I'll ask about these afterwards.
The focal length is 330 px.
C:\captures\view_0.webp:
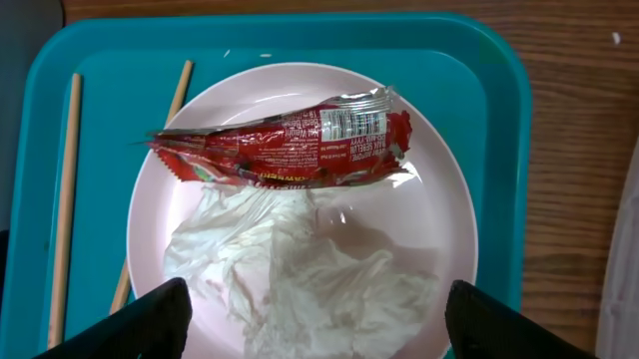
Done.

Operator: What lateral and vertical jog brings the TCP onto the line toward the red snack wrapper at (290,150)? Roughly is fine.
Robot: 13 millimeters to the left, then 19 millimeters up.
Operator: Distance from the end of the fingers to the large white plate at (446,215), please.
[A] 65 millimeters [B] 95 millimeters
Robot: B
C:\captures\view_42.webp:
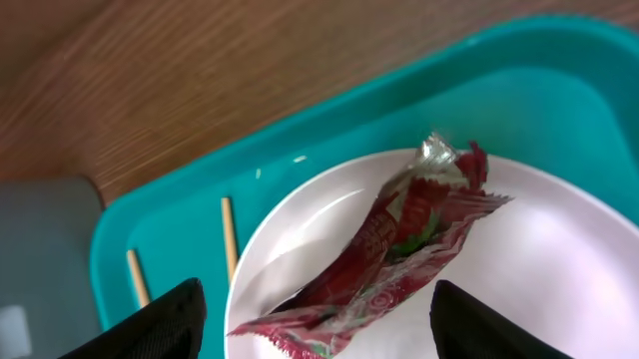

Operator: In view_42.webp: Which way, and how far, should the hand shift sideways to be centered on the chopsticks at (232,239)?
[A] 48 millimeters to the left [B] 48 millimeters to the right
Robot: A
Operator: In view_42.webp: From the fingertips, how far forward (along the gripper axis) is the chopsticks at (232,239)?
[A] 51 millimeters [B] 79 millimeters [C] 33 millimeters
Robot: B
